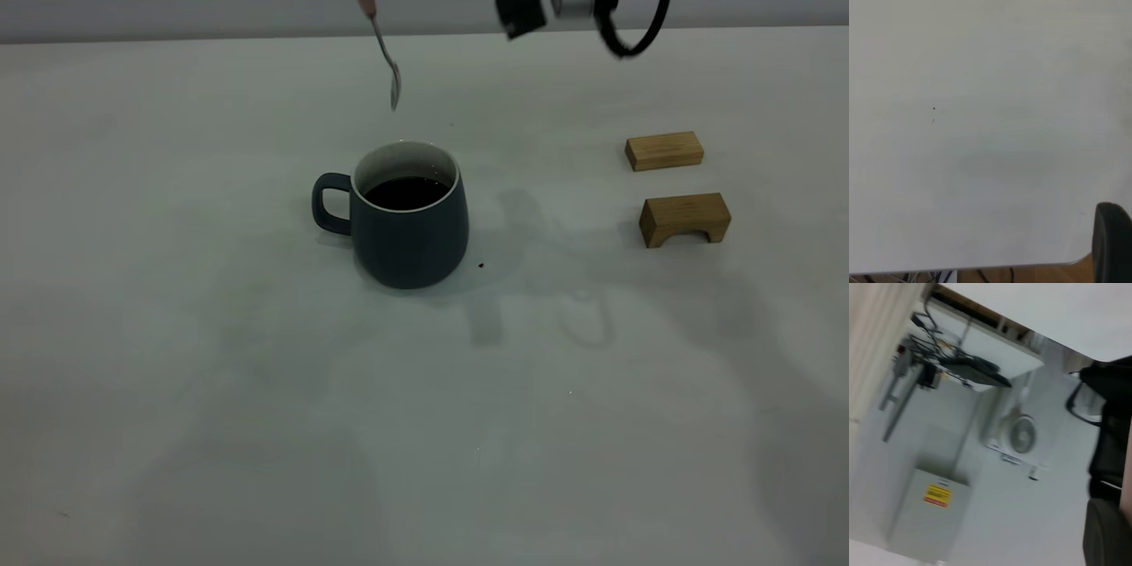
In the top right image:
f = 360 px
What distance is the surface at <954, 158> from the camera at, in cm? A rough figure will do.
52 centimetres
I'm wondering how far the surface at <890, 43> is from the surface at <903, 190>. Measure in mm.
259 millimetres
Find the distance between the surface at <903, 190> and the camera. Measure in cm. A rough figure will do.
50 centimetres
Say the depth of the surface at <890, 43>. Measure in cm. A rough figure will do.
61 centimetres
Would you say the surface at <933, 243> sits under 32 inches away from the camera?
yes
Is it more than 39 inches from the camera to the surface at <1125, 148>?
no
